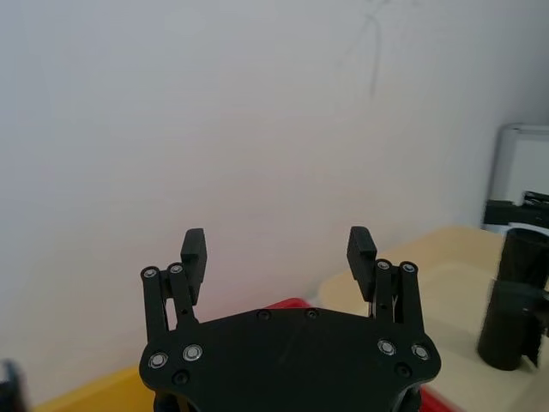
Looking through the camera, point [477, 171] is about 0.783 metres away.
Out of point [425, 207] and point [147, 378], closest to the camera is point [147, 378].
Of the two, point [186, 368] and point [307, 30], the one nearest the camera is point [186, 368].
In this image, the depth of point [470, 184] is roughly 0.783 metres.
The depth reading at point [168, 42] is 0.336 metres.
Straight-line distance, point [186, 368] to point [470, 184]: 0.845 metres.
